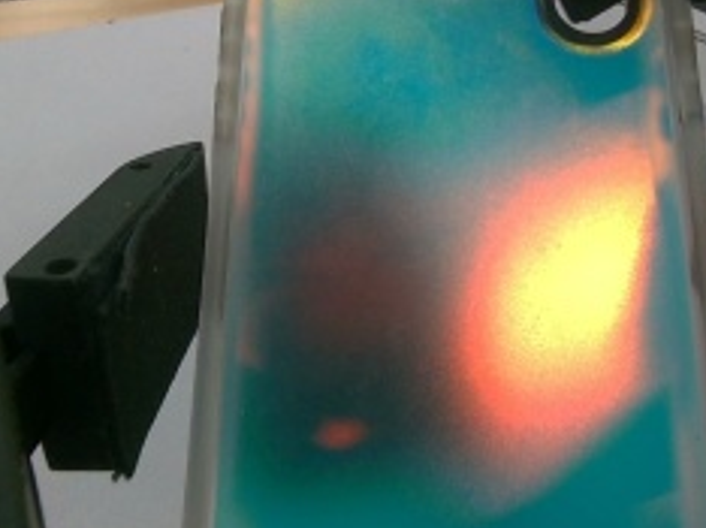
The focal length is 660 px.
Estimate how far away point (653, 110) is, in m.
0.088
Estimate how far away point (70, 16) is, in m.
0.428
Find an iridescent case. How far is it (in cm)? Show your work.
Location: (466, 378)
Edges: (215, 187), (704, 187)
Span in pixels = 704 - 215 = 489 px
Real span ~ 6.5 cm
Distance = focal length * real span / span in pixels = 660 * 6.5 / 489 = 8.8 cm
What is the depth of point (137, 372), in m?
0.073
